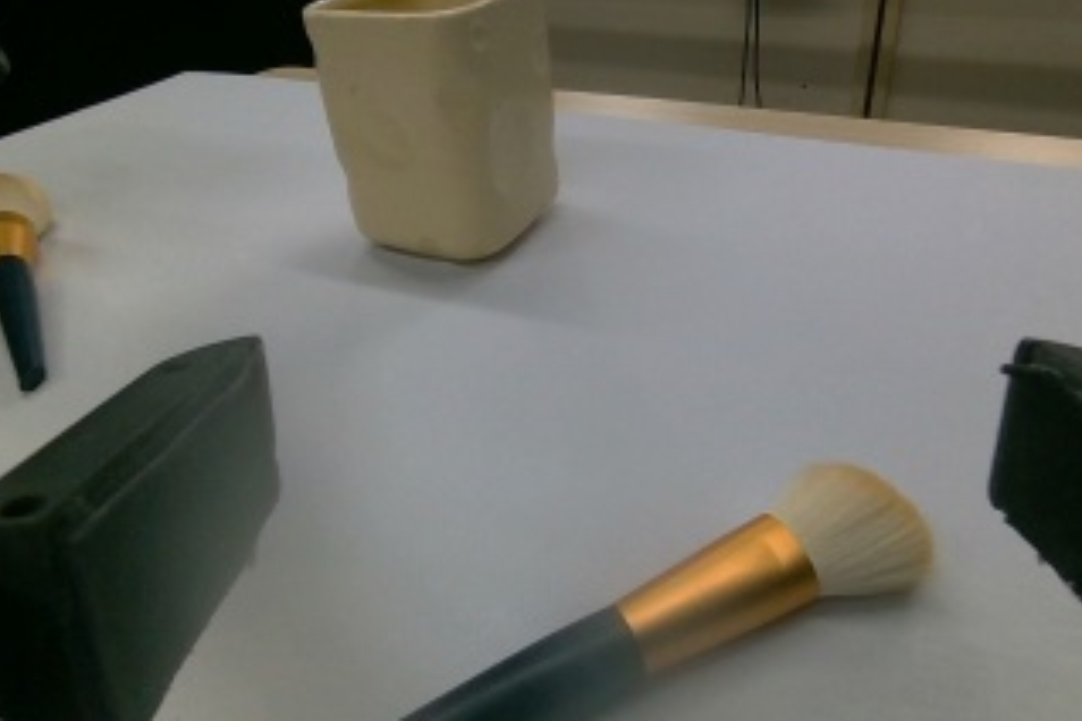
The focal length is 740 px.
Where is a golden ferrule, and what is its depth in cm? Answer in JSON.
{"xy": [746, 579], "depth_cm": 17.1}
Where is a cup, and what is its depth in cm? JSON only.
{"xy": [427, 39], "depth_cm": 27.1}
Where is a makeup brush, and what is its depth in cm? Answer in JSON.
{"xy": [838, 542], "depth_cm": 17.4}
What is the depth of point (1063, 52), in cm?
126.0
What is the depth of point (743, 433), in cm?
23.0
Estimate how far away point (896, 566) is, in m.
0.172
